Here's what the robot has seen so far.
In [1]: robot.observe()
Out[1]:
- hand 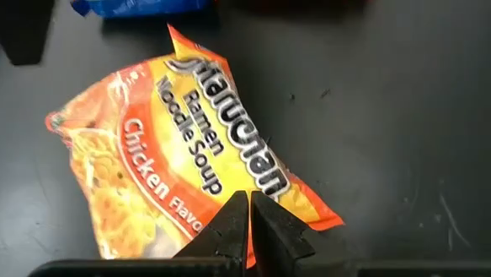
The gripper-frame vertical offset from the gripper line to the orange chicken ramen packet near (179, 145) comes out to 1.5 cm up.
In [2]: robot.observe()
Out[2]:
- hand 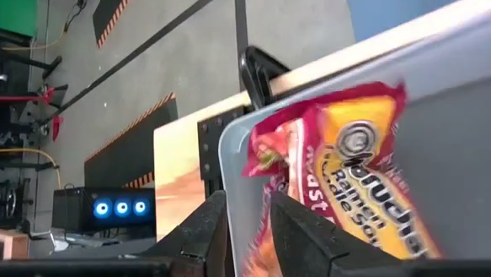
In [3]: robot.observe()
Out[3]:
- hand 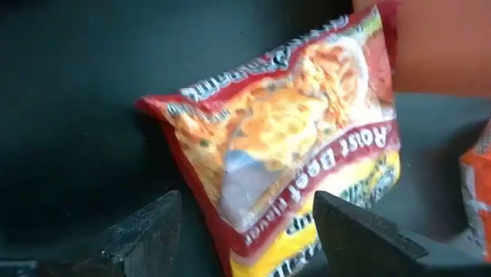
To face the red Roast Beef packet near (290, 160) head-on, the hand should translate 1.6 cm right and 1.6 cm up.
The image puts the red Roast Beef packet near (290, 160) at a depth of 10.9 cm.
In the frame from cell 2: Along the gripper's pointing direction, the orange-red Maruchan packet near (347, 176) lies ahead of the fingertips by 3.5 cm.
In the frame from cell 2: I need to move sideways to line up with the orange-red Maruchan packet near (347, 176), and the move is 5.6 cm right.
